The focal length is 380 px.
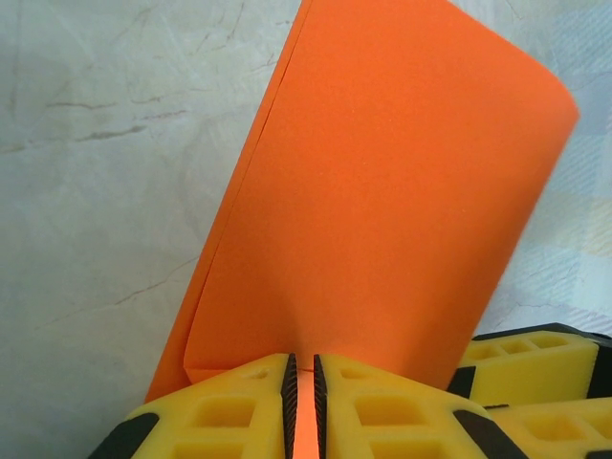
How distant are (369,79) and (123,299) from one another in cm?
7.3

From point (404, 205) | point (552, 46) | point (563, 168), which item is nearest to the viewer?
point (404, 205)

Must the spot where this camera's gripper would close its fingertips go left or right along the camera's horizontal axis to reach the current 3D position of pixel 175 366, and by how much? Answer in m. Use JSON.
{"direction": "left", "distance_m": 0.025}

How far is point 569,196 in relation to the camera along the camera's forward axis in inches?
8.83

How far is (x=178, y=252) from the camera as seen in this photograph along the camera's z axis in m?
0.070

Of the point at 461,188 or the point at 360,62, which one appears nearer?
the point at 360,62

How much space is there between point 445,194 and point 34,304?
0.372ft

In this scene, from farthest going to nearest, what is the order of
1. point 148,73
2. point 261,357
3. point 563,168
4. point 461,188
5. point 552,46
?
1. point 563,168
2. point 552,46
3. point 461,188
4. point 261,357
5. point 148,73

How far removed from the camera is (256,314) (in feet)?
0.272

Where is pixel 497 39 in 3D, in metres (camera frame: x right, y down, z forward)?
(0.066, -0.064, 0.124)

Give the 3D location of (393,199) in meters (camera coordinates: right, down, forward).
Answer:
(0.026, -0.009, 0.106)

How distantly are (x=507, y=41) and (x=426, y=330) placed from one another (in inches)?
4.29

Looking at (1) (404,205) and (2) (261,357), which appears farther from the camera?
(1) (404,205)

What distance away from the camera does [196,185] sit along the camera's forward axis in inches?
2.73

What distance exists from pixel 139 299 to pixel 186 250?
1.2 cm

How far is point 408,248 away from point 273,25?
0.240 feet

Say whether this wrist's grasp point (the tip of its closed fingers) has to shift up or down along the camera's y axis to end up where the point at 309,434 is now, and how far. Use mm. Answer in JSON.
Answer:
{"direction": "down", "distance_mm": 21}

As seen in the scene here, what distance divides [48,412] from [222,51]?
2.67 inches

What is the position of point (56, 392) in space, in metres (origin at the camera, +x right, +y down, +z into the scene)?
(-0.040, 0.026, 0.060)

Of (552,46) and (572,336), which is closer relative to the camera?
(572,336)

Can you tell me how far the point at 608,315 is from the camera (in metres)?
0.407

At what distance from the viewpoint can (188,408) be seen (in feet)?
0.211

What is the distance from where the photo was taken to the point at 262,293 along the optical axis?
8.3 cm

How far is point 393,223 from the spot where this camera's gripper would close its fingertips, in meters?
0.048

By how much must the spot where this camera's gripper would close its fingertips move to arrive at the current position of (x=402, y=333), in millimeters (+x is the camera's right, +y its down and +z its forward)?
(32, -2, 29)

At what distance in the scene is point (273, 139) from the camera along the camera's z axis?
0.255 feet

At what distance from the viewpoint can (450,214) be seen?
0.131 m
